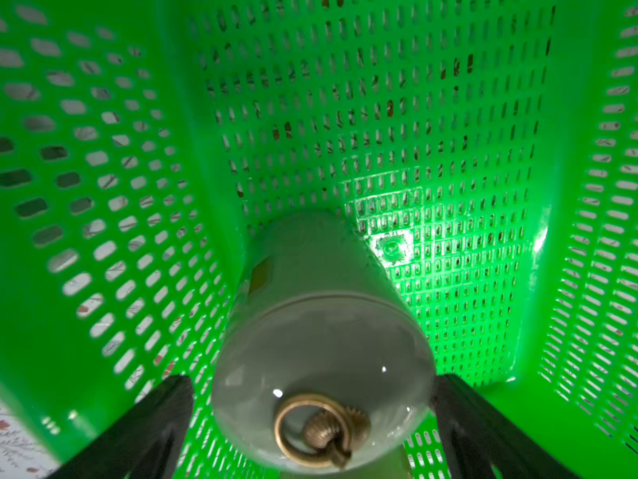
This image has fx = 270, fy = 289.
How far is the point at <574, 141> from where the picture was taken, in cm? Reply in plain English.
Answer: The distance between the lens and the point at <574, 141> is 14.4 centimeters.
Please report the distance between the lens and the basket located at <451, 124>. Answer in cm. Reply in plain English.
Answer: In this image, the depth of the basket located at <451, 124> is roughly 13.8 centimeters.
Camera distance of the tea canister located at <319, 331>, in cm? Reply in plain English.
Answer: Looking through the camera, the tea canister located at <319, 331> is about 7.7 centimeters away.
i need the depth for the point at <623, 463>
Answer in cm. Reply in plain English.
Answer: The z-distance from the camera to the point at <623, 463> is 16.1 centimeters.
